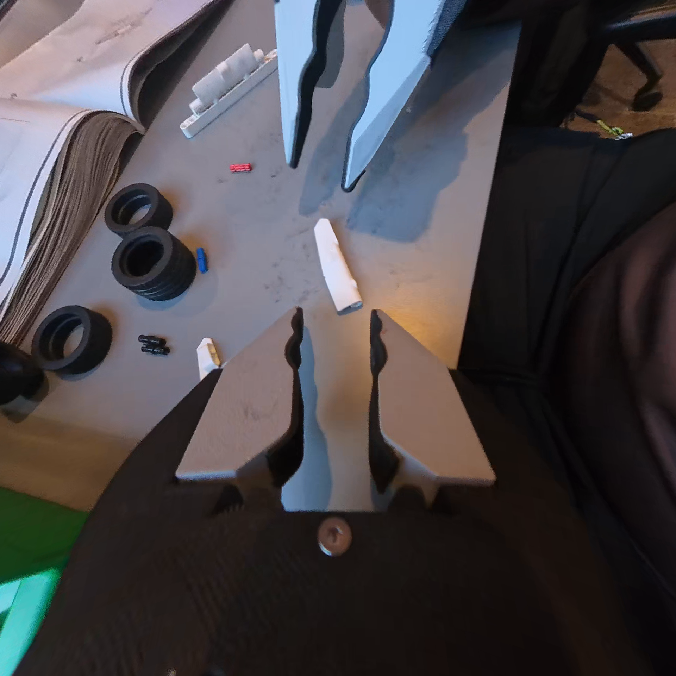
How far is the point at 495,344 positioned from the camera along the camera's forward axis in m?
0.245

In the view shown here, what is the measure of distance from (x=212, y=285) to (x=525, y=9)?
280 mm

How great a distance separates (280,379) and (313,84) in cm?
15.8

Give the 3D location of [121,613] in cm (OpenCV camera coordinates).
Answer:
(-3.2, 4.0, 4.1)

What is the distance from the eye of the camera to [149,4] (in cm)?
29.3

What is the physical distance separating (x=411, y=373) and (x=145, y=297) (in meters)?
0.177

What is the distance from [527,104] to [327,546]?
3.234ft

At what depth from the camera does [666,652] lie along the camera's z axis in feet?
0.550

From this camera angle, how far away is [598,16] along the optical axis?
209 millimetres

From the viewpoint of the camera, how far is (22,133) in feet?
0.657

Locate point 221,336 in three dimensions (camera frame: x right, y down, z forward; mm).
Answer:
(-71, -1, 174)

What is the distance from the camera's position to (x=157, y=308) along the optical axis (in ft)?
0.613

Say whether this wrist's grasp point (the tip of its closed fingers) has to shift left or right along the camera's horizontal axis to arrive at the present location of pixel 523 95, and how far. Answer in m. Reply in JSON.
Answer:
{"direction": "right", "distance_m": 0.437}

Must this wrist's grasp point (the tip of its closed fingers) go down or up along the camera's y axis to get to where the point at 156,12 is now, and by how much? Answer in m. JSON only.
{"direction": "up", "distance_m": 0.310}

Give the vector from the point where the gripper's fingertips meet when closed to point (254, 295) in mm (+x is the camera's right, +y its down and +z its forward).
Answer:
(-53, -12, 27)

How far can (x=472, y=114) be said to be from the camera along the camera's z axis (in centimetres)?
19.2

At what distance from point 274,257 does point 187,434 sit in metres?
0.136

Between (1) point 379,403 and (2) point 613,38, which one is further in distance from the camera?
(2) point 613,38

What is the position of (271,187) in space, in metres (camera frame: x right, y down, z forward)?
(-0.047, -0.107, 0.202)

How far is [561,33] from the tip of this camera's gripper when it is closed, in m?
0.861

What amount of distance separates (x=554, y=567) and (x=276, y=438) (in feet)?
0.193

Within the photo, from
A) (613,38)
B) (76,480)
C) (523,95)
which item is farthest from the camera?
(523,95)

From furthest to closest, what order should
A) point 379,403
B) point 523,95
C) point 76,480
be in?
point 523,95 > point 76,480 > point 379,403

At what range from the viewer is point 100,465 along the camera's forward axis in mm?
162

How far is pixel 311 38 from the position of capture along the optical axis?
0.430ft

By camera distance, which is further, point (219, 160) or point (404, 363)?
point (219, 160)

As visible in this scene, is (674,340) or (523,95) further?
(523,95)
